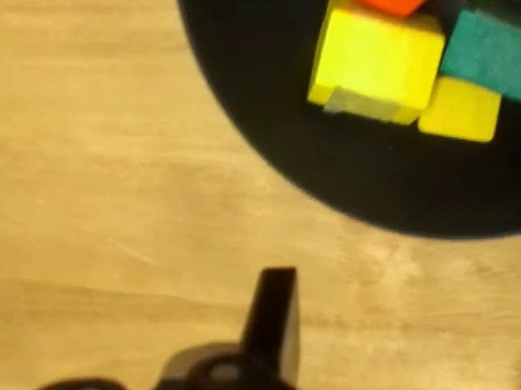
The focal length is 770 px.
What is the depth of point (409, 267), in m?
0.35
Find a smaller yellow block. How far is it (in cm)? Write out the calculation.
Pixel: (460, 116)
Endpoints: (430, 103), (497, 117)
Apparent span = √((497 - 430)² + (117 - 103)²) = 68 px
Physical span ≈ 2.5 cm
Distance = focal length × physical span / apparent span = 770 × 2.5 / 68 = 28.3 cm
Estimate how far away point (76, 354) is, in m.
0.42
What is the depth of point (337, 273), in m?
0.36
